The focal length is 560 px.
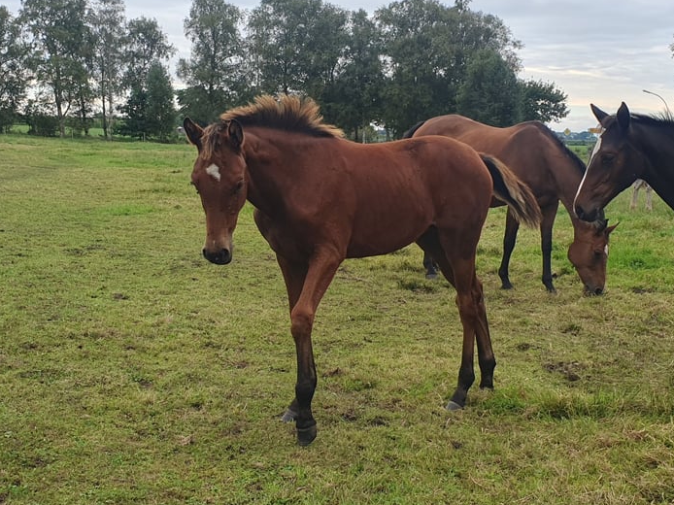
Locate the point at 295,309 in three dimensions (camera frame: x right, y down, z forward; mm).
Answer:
(-246, 338, 3349)

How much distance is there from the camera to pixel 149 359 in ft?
15.0

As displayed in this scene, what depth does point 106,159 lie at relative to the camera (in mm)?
21788

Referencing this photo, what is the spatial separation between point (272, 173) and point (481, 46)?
4882cm

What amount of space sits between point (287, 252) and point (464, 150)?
5.15ft

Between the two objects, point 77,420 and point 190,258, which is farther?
point 190,258

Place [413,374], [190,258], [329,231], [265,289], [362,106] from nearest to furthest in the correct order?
[329,231] < [413,374] < [265,289] < [190,258] < [362,106]

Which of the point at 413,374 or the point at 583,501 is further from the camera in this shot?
the point at 413,374

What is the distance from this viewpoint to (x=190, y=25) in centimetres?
4860

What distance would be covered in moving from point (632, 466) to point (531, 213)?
213 centimetres

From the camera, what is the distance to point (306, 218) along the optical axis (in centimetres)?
342

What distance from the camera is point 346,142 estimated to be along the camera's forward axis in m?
3.87

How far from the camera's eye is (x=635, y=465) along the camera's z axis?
119 inches

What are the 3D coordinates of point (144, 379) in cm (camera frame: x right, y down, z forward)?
(-145, 95, 422)

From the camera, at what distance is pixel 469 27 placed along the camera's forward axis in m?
46.9

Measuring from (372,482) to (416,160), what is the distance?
2.19 m

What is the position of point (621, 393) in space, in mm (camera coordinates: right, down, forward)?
(2016, 1003, 3980)

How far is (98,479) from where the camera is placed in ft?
9.63

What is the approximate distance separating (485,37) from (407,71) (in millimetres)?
9013

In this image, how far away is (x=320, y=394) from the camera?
408 centimetres

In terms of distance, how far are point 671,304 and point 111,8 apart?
55397mm

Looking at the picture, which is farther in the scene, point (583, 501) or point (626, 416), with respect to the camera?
point (626, 416)

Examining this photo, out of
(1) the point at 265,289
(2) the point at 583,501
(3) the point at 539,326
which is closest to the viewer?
(2) the point at 583,501
